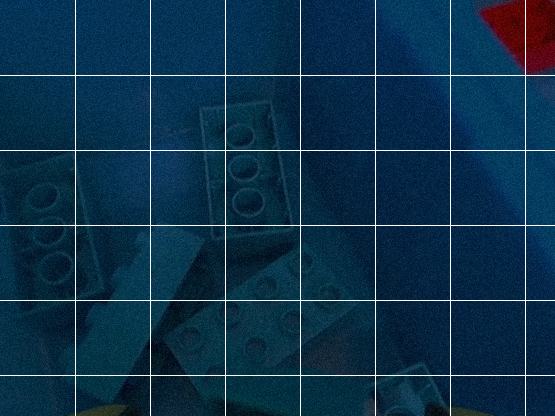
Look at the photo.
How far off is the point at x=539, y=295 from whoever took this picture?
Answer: About 4.3 inches.
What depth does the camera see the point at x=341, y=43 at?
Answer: About 6.6 inches.
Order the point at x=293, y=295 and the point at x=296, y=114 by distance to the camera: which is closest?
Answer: The point at x=293, y=295.
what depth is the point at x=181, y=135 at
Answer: About 9.7 inches.
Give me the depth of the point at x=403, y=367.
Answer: About 7.6 inches.
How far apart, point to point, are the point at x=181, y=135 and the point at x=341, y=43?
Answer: About 4.0 inches.
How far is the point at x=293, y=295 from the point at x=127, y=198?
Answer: About 3.5 inches.
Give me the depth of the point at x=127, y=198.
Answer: About 9.1 inches.
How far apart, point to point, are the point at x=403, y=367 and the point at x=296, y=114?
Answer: About 4.5 inches.
